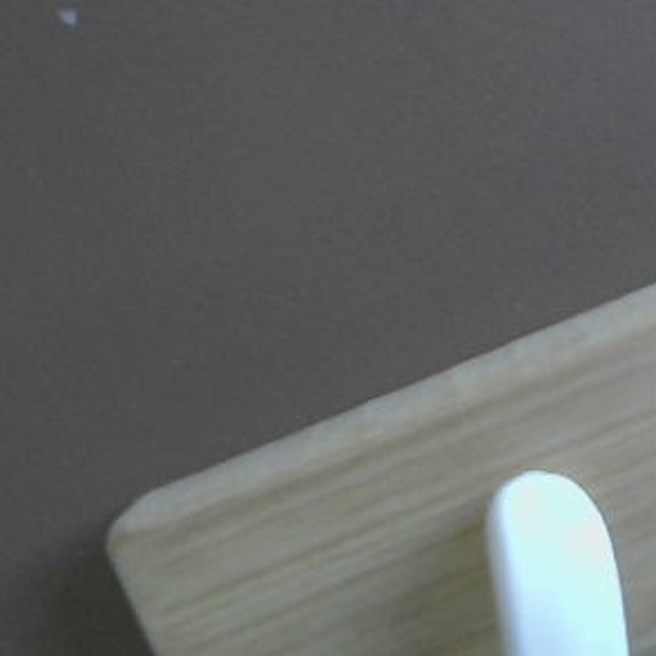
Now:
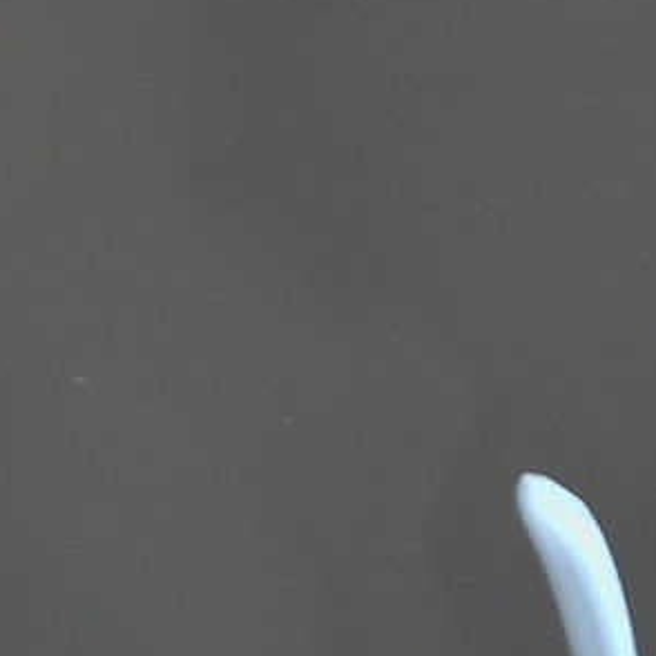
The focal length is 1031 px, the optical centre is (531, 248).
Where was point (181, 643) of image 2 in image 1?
out of view
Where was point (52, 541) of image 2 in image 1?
out of view
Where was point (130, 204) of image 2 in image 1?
out of view
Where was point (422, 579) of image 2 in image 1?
out of view
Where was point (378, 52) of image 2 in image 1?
out of view
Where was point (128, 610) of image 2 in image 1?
out of view
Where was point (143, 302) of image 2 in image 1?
out of view
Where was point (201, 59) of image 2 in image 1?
out of view
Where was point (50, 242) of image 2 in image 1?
out of view
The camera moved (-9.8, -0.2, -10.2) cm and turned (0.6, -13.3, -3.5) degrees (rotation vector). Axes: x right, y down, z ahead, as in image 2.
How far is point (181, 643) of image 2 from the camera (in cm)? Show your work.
Same point in image 1: out of view, so can't triangulate
Depth ~ 31.3 cm
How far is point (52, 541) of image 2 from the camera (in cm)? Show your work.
Same point in image 1: out of view, so can't triangulate
Depth ~ 31.9 cm
